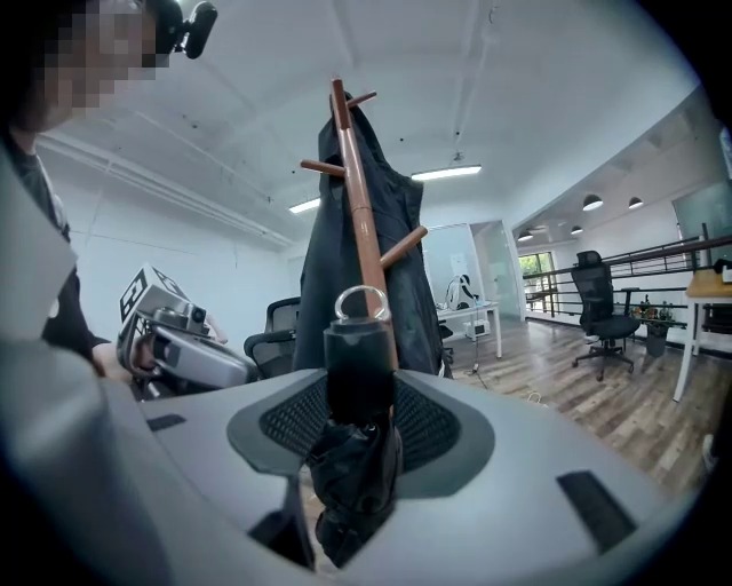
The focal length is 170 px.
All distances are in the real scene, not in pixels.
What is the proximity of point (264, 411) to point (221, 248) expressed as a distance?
373.6 cm

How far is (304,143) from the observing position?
2277 mm

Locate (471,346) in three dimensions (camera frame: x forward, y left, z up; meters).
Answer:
(2.601, -1.798, -0.953)

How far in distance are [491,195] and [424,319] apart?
4.492m

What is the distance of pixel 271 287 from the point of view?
3.691 m

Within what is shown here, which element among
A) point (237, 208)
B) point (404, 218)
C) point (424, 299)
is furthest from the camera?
point (237, 208)

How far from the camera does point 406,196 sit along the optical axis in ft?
1.079

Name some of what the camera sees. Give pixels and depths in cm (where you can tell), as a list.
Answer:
- umbrella (357, 458)
- stand (361, 218): 24.9 cm

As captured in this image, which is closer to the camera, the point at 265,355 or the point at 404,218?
the point at 404,218

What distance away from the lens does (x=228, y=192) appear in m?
2.371

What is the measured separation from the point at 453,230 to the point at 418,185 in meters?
3.661

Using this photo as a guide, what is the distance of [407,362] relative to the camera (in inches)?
9.52

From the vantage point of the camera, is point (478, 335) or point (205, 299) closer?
point (205, 299)

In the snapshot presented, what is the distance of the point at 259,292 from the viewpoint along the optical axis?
10.951ft

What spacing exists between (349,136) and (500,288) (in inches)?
175.54

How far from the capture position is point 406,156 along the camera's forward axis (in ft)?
8.834

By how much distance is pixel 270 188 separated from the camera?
10.097 ft

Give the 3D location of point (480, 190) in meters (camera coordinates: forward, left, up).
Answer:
(3.100, -2.538, 2.203)
